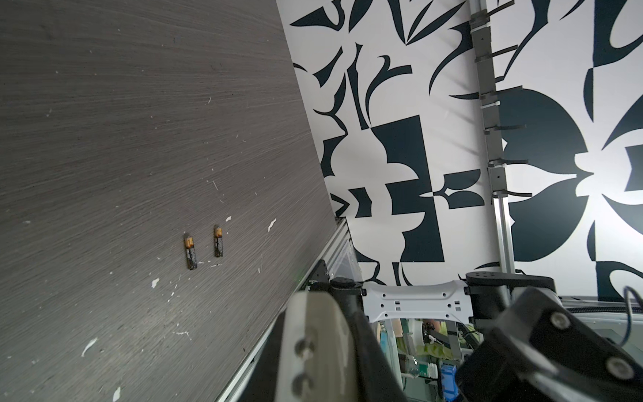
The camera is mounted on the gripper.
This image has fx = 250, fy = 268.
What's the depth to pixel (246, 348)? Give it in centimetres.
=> 42.7 cm.
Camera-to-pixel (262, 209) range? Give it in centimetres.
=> 49.6 cm.
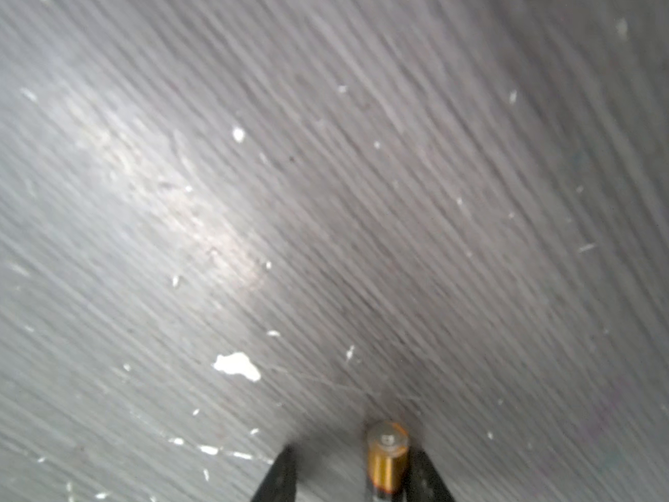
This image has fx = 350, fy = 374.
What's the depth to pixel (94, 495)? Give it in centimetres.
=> 10.1 cm.
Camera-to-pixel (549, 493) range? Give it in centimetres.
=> 9.3 cm.
